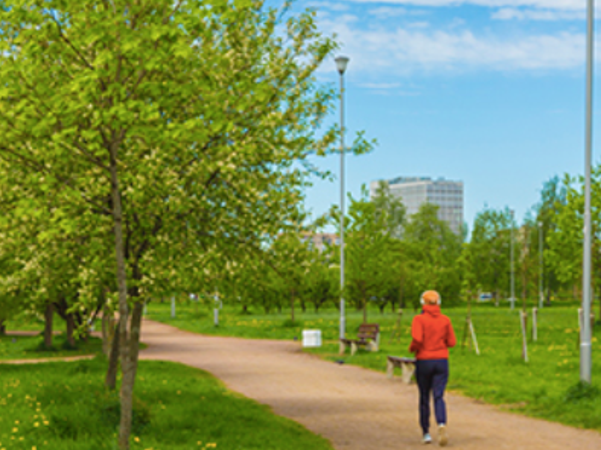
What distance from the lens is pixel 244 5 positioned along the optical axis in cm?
957

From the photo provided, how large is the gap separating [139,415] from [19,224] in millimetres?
3114

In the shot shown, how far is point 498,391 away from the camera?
18839 millimetres

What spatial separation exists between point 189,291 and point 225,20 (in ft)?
16.3

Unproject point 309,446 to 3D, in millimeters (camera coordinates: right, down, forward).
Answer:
(86, 2800, 12332)

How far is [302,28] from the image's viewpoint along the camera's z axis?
15277mm

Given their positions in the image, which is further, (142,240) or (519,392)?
(519,392)

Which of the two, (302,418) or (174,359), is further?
(174,359)

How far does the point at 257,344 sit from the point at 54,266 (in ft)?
82.8

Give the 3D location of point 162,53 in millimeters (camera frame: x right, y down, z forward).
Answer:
(-1376, -1699, 9383)

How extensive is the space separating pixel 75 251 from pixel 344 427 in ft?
15.6

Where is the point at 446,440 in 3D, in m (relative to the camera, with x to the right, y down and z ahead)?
(1.84, 2.78, 12.88)

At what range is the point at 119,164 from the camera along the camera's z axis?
36.7ft

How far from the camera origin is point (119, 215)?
1047 cm

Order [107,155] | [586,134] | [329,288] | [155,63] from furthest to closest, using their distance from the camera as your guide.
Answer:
[329,288], [586,134], [107,155], [155,63]

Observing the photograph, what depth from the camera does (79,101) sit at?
9323mm

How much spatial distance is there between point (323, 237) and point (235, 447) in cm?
628

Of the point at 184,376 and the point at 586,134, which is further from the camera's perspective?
the point at 184,376

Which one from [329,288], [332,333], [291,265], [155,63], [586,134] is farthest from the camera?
[329,288]

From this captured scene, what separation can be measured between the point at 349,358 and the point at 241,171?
16.2m

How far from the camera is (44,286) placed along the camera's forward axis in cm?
1444

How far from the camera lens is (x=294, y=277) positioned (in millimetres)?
15153

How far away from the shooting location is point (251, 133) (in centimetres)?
1327
